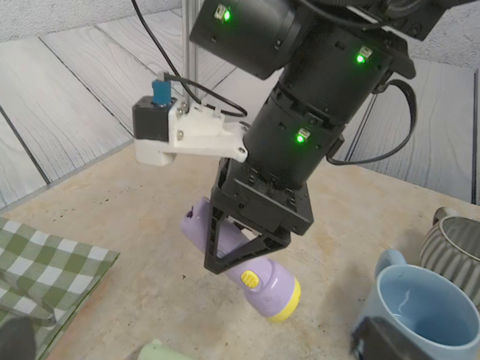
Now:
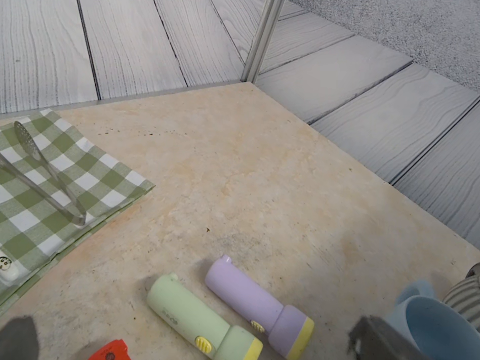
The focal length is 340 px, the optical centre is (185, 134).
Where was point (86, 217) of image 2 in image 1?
[56, 315]
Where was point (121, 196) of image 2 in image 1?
[88, 277]
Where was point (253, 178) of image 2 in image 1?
hidden
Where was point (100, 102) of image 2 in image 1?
[49, 186]
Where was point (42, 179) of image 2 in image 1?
[2, 292]
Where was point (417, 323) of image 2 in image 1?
[396, 289]
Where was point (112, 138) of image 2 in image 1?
[68, 220]
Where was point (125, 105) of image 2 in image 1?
[75, 180]
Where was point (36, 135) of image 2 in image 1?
out of view
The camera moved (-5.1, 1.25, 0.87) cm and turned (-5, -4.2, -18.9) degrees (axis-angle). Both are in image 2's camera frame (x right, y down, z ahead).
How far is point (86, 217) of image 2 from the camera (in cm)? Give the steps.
Match in image 1: (56, 315)
Lens distortion: small, but non-square pixels can throw off triangulation
Depth by eye ≈ 41.2 cm
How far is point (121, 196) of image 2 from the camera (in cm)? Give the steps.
Match in image 1: (88, 277)
Lens distortion: small, but non-square pixels can throw off triangulation
Depth by eye ≈ 44.6 cm
